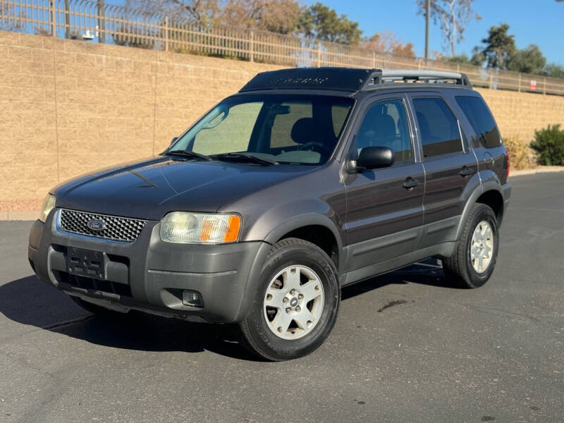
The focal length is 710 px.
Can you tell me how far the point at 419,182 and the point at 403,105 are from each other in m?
0.70

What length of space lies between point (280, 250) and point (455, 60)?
60.0 m

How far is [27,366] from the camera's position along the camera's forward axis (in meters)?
4.62

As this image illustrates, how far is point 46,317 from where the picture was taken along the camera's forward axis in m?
5.73

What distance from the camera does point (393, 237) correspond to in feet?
18.7

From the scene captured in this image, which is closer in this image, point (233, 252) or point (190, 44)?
point (233, 252)

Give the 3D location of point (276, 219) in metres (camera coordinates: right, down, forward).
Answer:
(-0.03, 0.05, 4.57)

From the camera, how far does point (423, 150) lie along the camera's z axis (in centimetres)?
610

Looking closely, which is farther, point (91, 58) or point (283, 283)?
point (91, 58)

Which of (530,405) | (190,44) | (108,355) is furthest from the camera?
(190,44)

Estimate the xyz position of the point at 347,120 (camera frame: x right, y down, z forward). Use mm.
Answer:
(507, -697, 5445)

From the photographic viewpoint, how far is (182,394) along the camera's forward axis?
13.7 feet

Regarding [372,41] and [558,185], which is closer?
[558,185]

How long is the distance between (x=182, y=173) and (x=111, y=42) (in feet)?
34.7

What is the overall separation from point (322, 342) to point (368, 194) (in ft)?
3.90

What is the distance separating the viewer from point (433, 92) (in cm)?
657

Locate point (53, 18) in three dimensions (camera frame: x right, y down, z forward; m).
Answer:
(-4.35, -3.66, 13.44)

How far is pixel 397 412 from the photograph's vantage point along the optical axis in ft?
13.0

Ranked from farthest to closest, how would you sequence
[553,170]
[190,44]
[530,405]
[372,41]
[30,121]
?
1. [372,41]
2. [553,170]
3. [190,44]
4. [30,121]
5. [530,405]

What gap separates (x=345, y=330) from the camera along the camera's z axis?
5.51m

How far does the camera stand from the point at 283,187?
473 centimetres

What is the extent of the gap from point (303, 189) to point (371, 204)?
0.78 m

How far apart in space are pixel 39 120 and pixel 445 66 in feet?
59.9
